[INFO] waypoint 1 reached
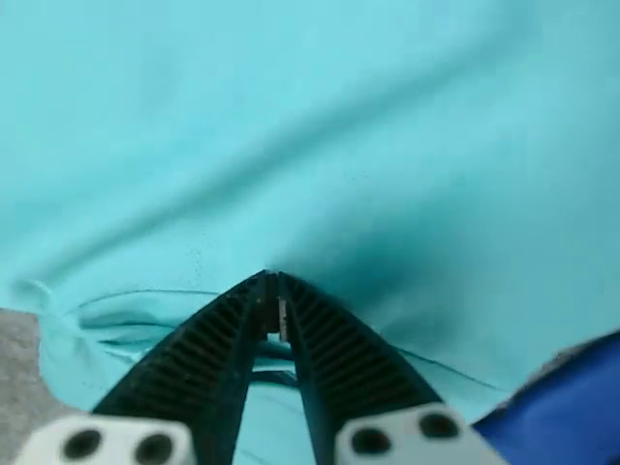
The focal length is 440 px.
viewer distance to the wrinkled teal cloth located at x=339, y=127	11.0 cm
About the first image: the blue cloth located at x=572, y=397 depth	14.1 cm
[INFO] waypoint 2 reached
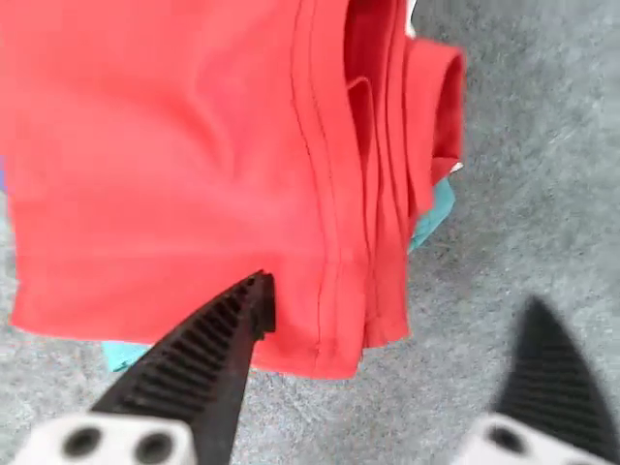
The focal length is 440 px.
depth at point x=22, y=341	26.2 cm
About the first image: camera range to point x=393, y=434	7.5 cm
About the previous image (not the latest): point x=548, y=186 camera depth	11.2 cm
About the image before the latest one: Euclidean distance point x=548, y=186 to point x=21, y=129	13.8 cm
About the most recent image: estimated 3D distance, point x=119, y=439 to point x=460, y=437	23.7 cm
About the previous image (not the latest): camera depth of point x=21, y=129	11.7 cm
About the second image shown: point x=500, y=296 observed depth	23.0 cm
